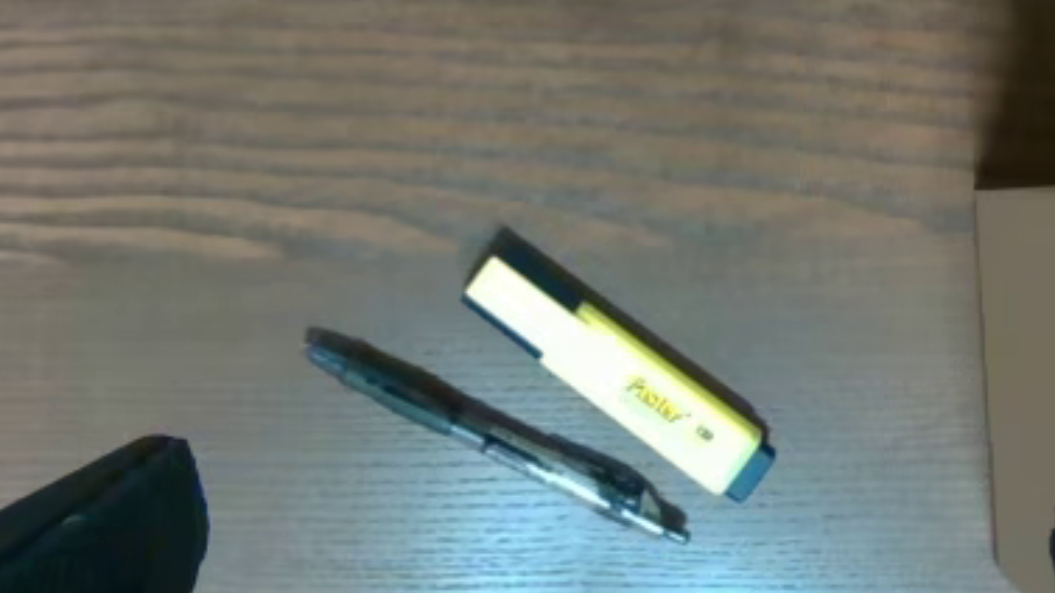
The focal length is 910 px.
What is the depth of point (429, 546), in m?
0.310
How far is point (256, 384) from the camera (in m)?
0.309
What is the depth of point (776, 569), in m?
0.314
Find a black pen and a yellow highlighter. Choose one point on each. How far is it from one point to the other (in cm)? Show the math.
Black pen: at (407, 390), depth ≈ 30.2 cm
Yellow highlighter: at (533, 297), depth ≈ 29.7 cm
Difference in the image plane ≈ 5.3 cm
Depth difference = 30.2 − 29.7 = 0.5 cm
Distance = √(difference in the image plane² + depth difference²) = √(5.3² + 0.5²) = 5.3 cm
